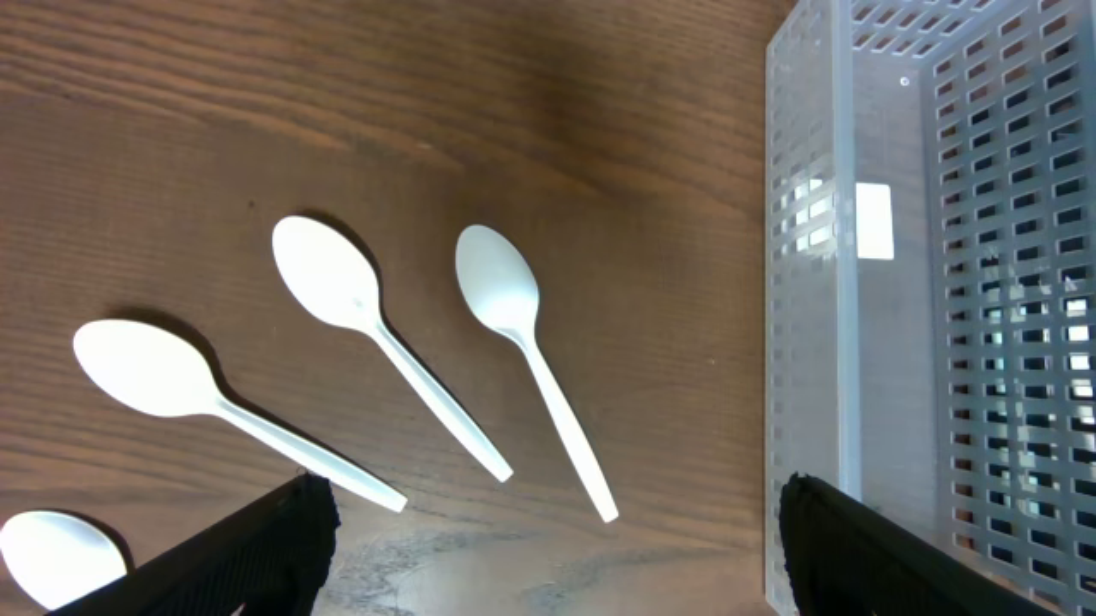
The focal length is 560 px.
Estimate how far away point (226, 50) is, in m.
0.293
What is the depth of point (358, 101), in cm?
29.9
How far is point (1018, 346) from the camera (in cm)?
27.4
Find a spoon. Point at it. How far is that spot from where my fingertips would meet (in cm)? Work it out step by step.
Where the fingertips would meet: pixel (546, 505), depth ≈ 9.5 cm
Spoon: pixel (142, 365), depth ≈ 26.2 cm
Forward = object depth - fingertip depth = 26.2 - 9.5 = 16.7 cm
Right of the fingertips ≈ -19.4 cm
Down from the fingertips ≈ -0.7 cm
Total distance = sqrt(forward^2 + right^2 + down^2) = sqrt(16.7^2 + (-19.4)^2 + (-0.7)^2) = 25.6 cm
